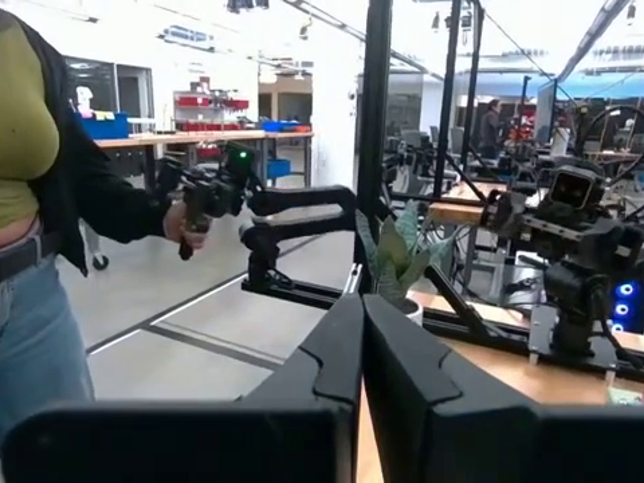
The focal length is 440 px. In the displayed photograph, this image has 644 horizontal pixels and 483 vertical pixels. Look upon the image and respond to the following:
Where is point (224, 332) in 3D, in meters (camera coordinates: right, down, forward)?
(-0.559, 0.521, 2.508)

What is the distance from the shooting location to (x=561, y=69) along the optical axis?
4230 millimetres

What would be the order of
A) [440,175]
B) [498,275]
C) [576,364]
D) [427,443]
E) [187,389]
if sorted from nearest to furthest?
[427,443], [576,364], [187,389], [440,175], [498,275]

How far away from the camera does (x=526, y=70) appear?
4317mm

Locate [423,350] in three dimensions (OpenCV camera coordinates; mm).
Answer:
(17, 19, 74)

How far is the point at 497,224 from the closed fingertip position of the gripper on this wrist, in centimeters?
53.7

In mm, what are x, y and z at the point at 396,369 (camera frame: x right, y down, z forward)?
(13, 22, 73)

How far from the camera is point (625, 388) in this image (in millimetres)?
636

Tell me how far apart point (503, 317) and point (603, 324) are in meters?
0.19

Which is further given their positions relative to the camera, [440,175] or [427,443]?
[440,175]

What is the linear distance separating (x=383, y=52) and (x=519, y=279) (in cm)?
281.0

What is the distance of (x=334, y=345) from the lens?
0.248ft

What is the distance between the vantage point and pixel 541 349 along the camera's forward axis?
0.70m

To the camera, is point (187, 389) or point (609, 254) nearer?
point (609, 254)

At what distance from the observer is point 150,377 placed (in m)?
2.05

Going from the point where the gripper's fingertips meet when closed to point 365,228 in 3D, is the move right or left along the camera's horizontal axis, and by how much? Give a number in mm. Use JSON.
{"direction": "right", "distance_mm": 62}

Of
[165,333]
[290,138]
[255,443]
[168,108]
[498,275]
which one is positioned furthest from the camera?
[290,138]

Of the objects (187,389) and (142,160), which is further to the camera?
(142,160)

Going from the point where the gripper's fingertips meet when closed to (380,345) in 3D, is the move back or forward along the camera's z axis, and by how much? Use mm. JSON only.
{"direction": "back", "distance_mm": 25}

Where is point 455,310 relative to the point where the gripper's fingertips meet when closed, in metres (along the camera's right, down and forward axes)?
(0.224, 0.104, 0.657)

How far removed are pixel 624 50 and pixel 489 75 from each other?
4.535 ft

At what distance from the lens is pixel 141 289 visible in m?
3.07

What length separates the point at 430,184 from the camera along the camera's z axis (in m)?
2.56

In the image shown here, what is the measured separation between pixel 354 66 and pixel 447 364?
18.372ft

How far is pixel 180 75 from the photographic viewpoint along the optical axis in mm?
4848

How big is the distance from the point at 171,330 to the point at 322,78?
380.2 cm

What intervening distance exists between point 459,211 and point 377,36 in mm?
1354
